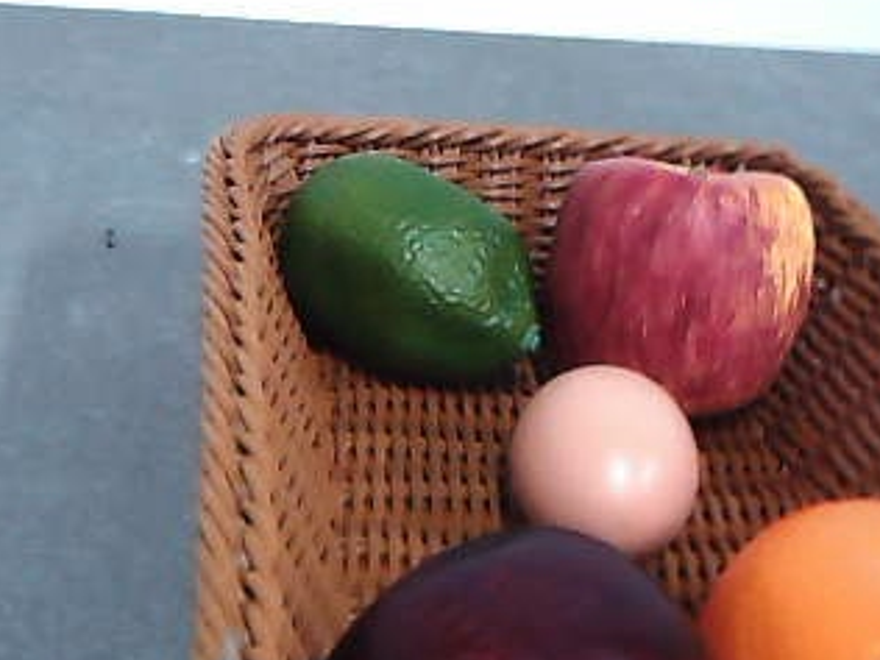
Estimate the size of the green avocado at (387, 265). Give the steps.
True size: about 8.1 cm
Opposite edges: (287, 215), (538, 341)
Size in pixels = sqrt((538 - 287)^2 + (341 - 215)^2) = 281 px
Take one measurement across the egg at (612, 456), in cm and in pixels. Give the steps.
True size: about 4.3 cm
Opposite edges: (518, 426), (696, 483)
Size in pixels = sqrt((696 - 518)^2 + (483 - 426)^2) = 187 px
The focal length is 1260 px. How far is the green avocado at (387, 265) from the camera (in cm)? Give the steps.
Depth = focal length * true size / size in pixels = 1260 * 8.1 / 281 = 36.3 cm
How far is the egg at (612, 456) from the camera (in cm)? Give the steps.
Depth = focal length * true size / size in pixels = 1260 * 4.3 / 187 = 29.0 cm
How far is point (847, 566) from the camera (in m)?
0.23
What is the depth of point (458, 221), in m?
0.35
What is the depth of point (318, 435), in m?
0.34
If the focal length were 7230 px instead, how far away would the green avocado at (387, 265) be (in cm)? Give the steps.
Depth = focal length * true size / size in pixels = 7230 * 8.1 / 281 = 208.4 cm
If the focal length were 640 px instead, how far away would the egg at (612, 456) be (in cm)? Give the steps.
Depth = focal length * true size / size in pixels = 640 * 4.3 / 187 = 14.7 cm
